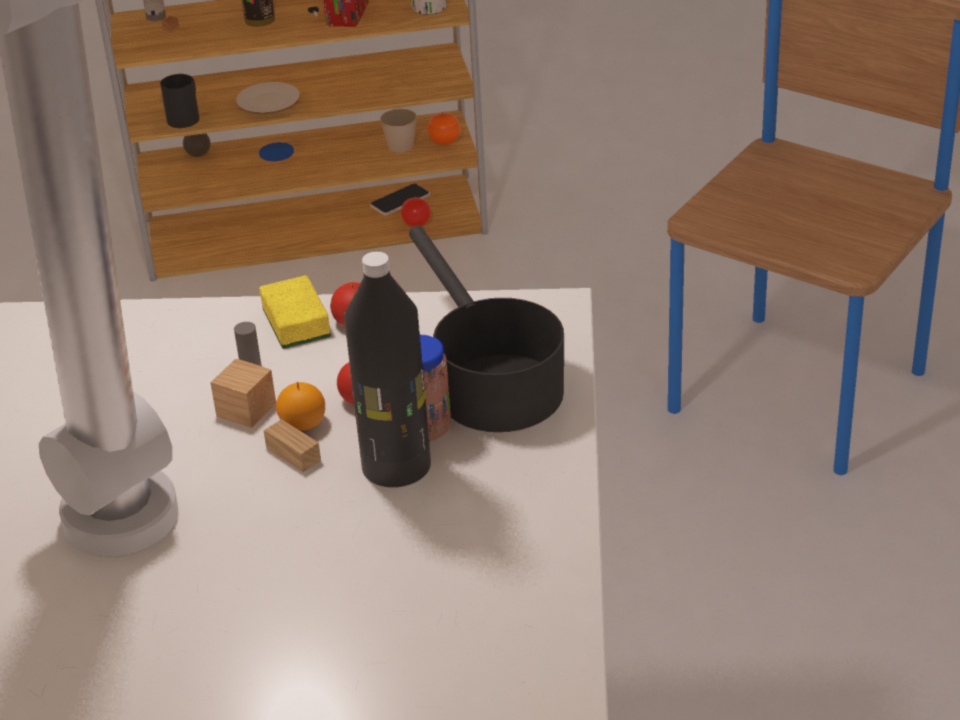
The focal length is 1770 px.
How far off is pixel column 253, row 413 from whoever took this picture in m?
2.30

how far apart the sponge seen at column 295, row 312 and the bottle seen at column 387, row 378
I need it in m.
0.39

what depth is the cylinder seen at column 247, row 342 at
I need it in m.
2.37

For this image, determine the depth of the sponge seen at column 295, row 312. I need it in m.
2.45

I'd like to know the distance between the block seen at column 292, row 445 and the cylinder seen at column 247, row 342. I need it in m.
0.21

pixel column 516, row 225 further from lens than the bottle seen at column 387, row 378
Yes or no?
yes

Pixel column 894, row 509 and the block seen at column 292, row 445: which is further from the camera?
pixel column 894, row 509

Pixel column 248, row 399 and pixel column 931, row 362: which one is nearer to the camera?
pixel column 248, row 399

